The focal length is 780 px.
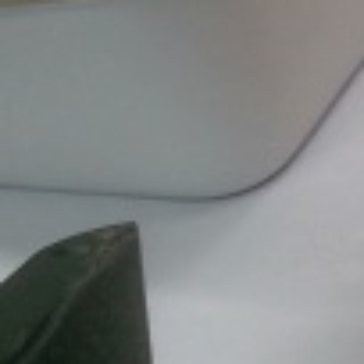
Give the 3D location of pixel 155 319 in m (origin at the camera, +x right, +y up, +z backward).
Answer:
(-0.007, -0.039, -0.228)

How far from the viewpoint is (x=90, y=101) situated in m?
0.257

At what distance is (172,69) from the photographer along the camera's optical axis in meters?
0.233

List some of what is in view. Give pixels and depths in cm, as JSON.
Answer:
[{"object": "box", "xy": [73, 66], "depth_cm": 24.8}]

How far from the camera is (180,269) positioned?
0.242 metres

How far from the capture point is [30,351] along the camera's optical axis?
76 mm

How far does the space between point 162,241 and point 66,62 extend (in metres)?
0.061

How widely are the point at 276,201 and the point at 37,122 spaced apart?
0.084 meters

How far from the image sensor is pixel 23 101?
273 millimetres

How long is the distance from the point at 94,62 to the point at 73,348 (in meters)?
0.168

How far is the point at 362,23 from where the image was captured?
29.5 centimetres

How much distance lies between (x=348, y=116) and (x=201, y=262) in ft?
0.267

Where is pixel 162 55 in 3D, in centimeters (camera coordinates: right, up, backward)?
(-0.4, 3.6, -23.1)

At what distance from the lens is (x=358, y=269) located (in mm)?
212

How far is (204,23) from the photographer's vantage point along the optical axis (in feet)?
0.742
